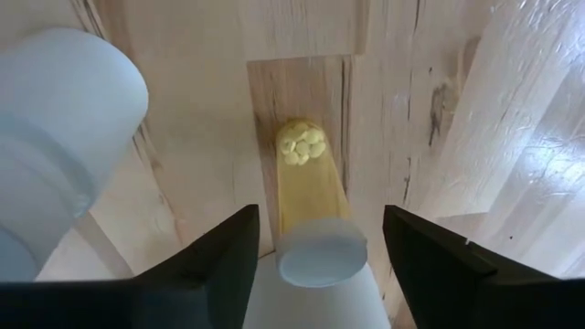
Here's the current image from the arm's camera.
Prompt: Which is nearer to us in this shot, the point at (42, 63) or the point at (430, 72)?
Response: the point at (42, 63)

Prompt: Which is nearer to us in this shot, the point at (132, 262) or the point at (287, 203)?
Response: the point at (287, 203)

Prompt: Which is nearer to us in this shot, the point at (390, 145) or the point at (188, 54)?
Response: the point at (188, 54)

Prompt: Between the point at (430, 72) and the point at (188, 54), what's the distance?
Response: around 88mm

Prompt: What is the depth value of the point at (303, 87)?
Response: around 111mm

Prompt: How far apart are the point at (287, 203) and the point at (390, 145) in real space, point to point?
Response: around 61mm

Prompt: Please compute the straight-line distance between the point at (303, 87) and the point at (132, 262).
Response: around 139mm

